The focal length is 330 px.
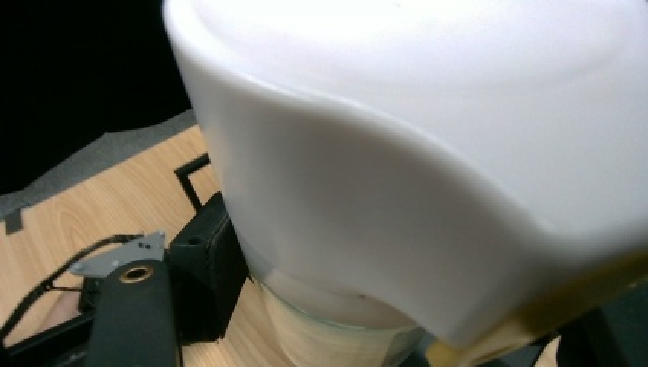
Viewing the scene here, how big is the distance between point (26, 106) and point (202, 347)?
3.191 ft

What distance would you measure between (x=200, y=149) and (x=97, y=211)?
18.3 cm

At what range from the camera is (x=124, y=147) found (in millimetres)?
1307

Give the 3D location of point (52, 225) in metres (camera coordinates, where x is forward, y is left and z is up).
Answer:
(0.458, 0.376, -0.057)

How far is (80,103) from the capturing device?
1058mm

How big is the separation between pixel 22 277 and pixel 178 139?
292 millimetres

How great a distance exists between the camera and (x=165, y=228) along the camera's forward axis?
1.525 ft

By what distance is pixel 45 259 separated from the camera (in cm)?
42.2

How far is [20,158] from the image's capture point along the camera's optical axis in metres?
0.96

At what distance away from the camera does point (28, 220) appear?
0.46m

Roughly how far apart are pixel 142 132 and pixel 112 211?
1.03m

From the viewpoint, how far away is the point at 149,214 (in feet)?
1.57

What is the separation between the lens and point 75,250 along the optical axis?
432 millimetres

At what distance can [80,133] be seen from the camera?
43.58 inches

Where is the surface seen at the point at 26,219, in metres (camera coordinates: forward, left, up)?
(0.464, 0.417, -0.049)

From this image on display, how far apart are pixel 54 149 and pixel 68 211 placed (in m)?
0.76

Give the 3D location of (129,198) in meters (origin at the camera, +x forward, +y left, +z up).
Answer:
(0.498, 0.292, -0.020)
